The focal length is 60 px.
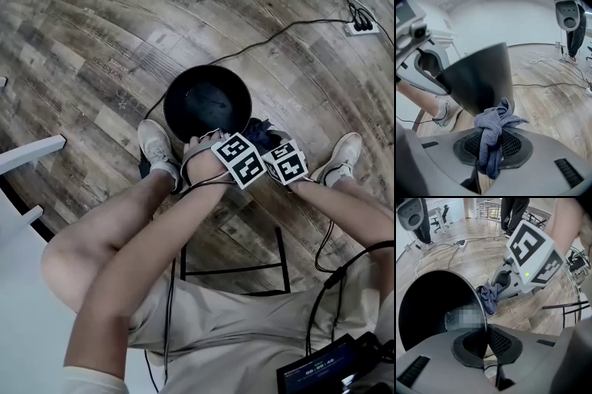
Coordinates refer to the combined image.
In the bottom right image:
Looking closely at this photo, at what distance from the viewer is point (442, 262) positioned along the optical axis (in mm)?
374

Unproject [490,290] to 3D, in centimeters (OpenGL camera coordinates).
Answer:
(-0.9, 1.5, -16.5)

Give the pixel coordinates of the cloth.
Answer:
(489, 297)

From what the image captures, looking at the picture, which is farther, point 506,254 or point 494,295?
point 494,295

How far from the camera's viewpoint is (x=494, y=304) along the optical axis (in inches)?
7.08

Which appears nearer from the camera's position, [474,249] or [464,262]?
[464,262]

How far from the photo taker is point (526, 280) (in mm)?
73

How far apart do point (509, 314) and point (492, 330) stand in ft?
0.90

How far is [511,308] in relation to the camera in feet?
1.15

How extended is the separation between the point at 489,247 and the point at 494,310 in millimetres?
683

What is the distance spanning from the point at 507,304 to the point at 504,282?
201 millimetres

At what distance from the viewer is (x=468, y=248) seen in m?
0.49

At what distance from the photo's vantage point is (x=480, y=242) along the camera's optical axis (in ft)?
1.86

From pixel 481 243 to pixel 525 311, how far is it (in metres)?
0.86

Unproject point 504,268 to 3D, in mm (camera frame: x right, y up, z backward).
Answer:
(30, 74, -147)

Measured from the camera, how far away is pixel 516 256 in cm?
8.1

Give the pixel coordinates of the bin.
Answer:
[426,309]

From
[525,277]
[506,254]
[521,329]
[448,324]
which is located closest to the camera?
[525,277]

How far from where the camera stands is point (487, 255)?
47.9cm
